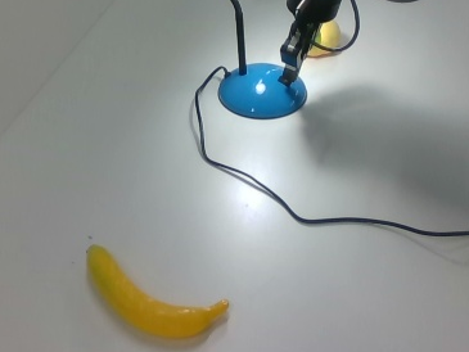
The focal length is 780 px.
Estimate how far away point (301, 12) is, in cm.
107.9
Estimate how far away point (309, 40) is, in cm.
112.0
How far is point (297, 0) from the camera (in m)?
1.075
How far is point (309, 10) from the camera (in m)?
1.072
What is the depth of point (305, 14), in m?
1.077
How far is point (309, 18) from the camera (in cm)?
108.0
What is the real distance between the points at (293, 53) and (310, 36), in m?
0.044
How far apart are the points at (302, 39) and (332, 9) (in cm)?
5.9
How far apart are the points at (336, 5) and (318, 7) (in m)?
0.028
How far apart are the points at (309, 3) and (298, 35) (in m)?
0.053
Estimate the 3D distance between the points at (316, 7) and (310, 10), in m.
0.011
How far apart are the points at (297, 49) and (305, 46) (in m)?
0.050
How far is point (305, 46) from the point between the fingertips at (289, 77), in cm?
7.1
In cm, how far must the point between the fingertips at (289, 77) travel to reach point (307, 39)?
9.3
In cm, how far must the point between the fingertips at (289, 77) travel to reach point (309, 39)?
9.4
